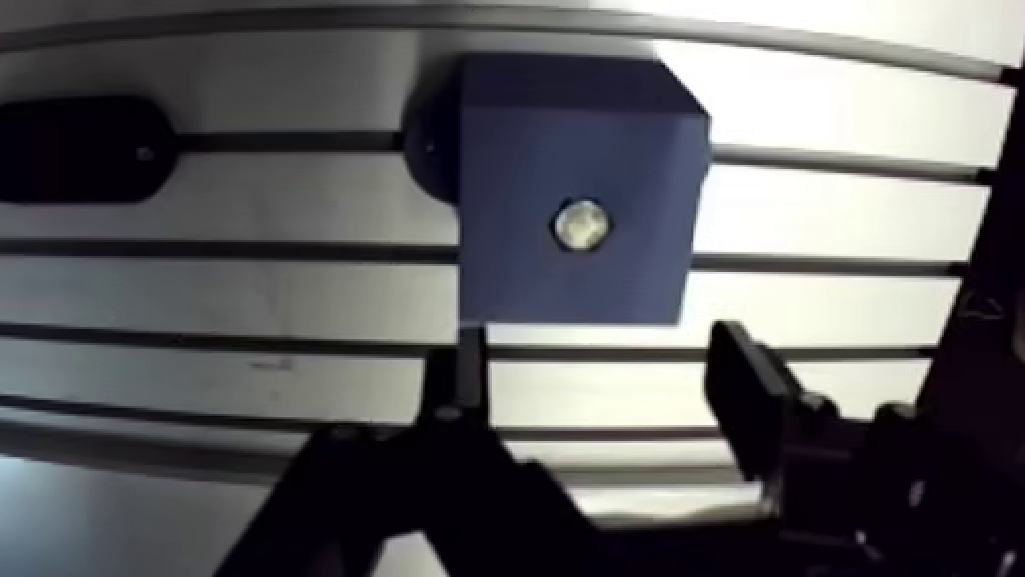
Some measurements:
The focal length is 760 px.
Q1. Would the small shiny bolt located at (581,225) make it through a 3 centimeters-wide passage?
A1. yes

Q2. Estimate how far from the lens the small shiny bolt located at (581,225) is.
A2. 0.230 meters

